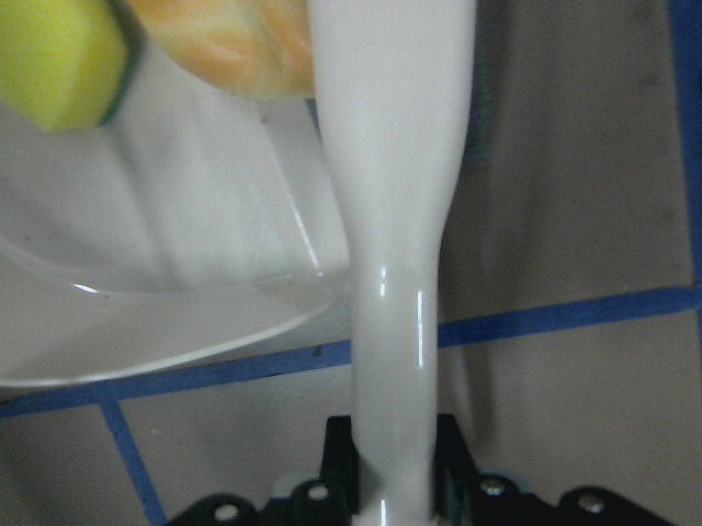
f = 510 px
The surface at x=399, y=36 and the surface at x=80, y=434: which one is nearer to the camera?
The surface at x=399, y=36
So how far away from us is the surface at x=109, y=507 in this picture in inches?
9.4 inches
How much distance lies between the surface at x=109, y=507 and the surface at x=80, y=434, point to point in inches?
1.6 inches
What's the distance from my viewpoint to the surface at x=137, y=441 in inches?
8.8 inches
